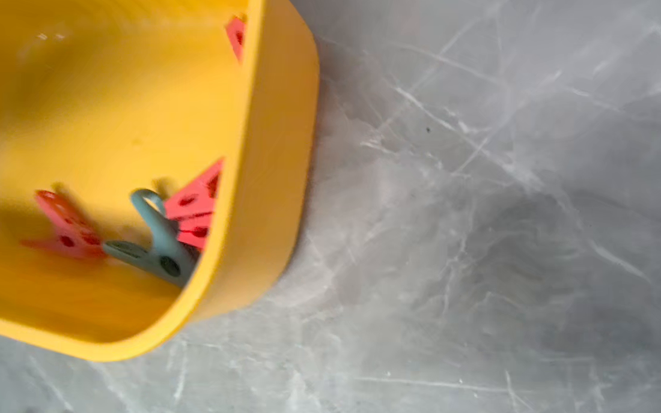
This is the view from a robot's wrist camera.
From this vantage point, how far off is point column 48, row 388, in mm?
About 257 millimetres
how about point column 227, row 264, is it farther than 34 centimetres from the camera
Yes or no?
No
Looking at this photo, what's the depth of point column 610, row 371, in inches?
About 5.2 inches
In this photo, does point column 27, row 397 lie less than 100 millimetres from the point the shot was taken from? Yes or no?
No
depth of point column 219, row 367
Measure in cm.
About 20.8 centimetres
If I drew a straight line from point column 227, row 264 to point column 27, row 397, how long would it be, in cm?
About 20.2 centimetres
